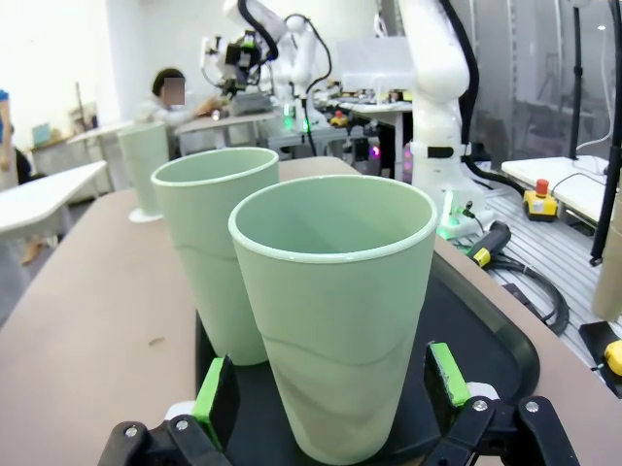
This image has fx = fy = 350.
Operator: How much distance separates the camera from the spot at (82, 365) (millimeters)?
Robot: 273
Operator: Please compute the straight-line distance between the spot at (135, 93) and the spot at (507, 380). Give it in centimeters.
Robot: 455.5
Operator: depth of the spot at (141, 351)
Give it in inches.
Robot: 11.6
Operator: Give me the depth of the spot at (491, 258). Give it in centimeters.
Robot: 60.6
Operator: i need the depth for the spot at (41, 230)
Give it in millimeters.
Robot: 809
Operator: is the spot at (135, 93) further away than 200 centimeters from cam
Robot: yes
